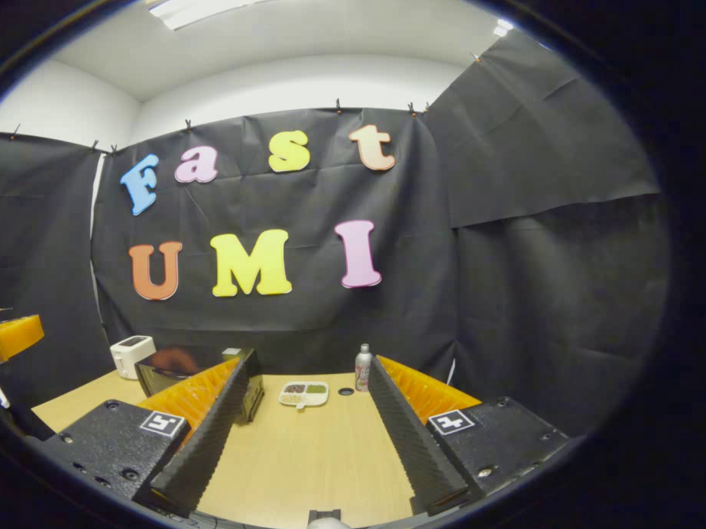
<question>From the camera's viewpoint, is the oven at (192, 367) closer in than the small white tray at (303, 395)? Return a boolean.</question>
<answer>True</answer>
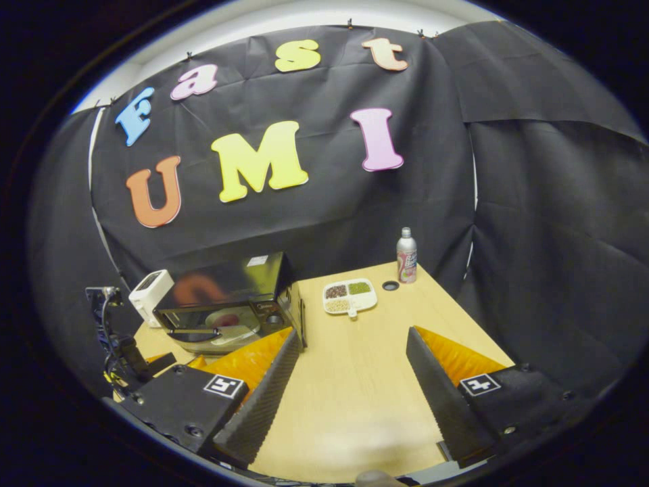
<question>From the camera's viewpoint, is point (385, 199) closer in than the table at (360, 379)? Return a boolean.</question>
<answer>False</answer>
